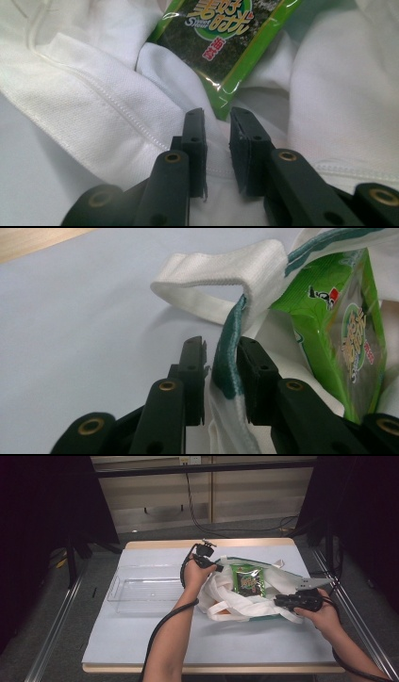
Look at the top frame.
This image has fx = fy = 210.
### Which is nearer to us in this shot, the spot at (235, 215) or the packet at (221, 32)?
the spot at (235, 215)

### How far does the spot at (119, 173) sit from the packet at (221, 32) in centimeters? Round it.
roughly 13 cm

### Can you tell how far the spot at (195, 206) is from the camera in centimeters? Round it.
roughly 9 cm

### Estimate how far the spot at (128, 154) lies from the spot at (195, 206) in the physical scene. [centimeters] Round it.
roughly 4 cm

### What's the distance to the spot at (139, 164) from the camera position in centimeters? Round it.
roughly 10 cm

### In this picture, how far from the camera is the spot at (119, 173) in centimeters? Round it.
roughly 10 cm

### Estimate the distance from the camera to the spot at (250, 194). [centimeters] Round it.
roughly 8 cm

